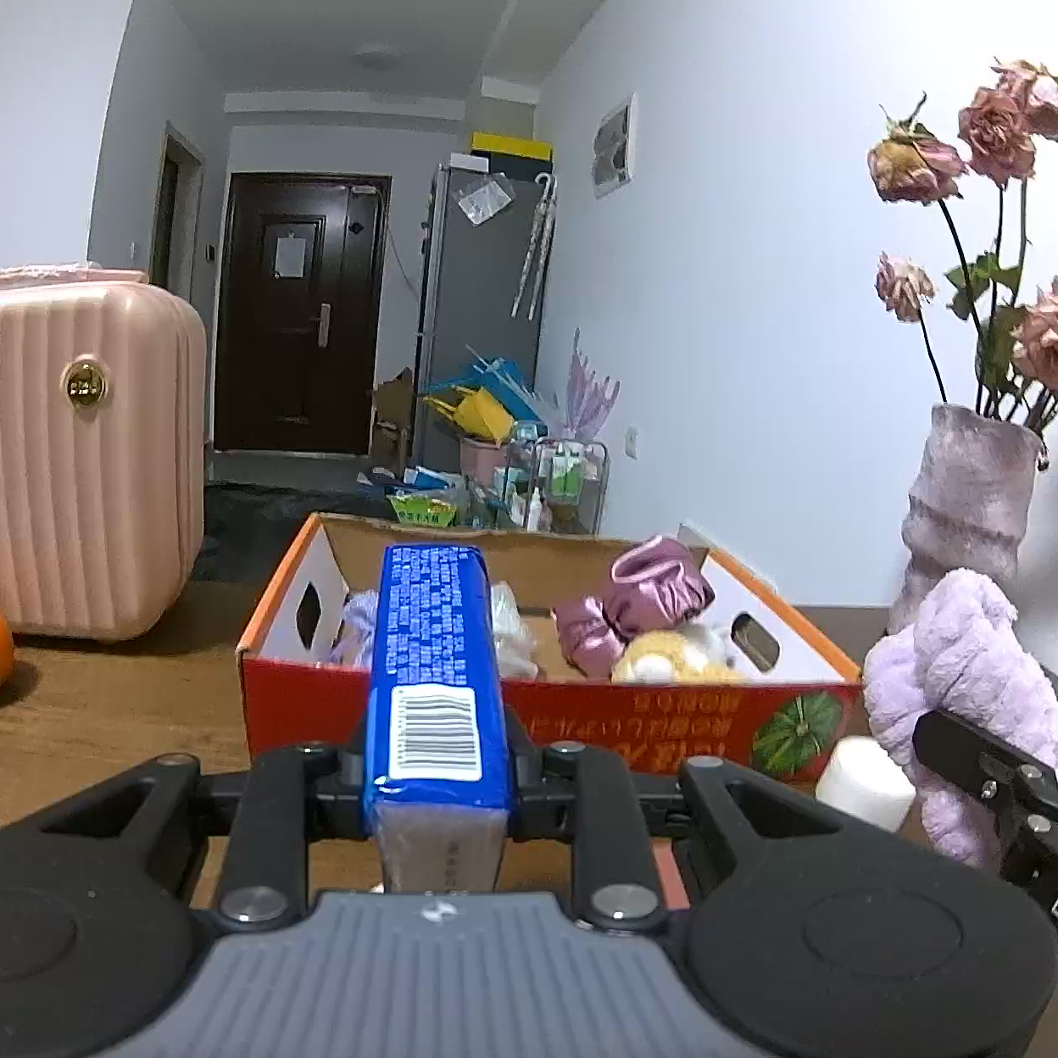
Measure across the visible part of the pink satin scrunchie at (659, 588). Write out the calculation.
Actual span: about 10.6 cm
Opposite edges: (563, 651), (694, 560)
Apparent span = sqrt((694 - 563)^2 + (651 - 560)^2) = 160 px
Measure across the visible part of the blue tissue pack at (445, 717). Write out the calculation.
Actual span: about 2.4 cm
Opposite edges: (366, 717), (503, 717)
Apparent span = 503 - 366 = 137 px
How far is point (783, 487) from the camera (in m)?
1.083
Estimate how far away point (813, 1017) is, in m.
0.037
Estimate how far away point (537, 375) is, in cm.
283.4
